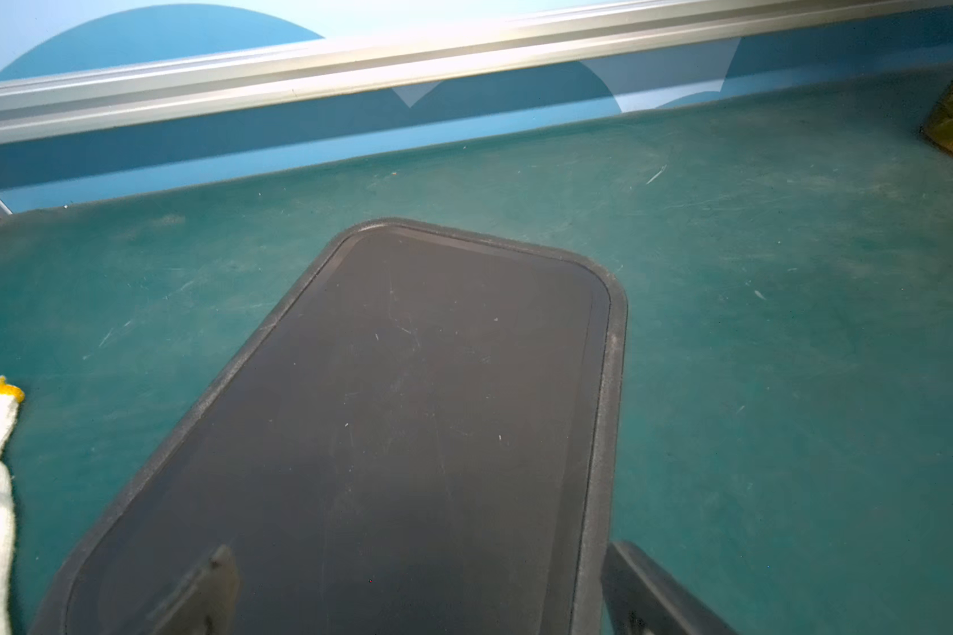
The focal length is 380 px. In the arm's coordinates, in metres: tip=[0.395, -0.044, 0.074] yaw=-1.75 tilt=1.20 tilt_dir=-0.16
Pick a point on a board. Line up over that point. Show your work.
Board: at (412, 406)
Going straight down, the gripper lands at: (430, 590)
Error right in the picture ≈ -0.007 m
Error up in the picture ≈ 0.071 m
Picture right, in the arm's axes = (cos(yaw), sin(yaw)) = (cos(-1.75), sin(-1.75)) = (-0.178, -0.984)
Picture up, in the arm's axes = (-sin(yaw), cos(yaw)) = (0.984, -0.178)
Move = error right * picture right + error up * picture up = -0.007 * (-0.178, -0.984) + 0.071 * (0.984, -0.178) = (0.071, -0.006) m
New position = tip + move = (0.395, -0.044) + (0.071, -0.006) = (0.466, -0.050) m
Distance to move = sqrt(0.071^2 + (-0.006)^2) = 0.071 m
Lined up before moving (within 0.02 m)? 0.071 >= 0.02, so no
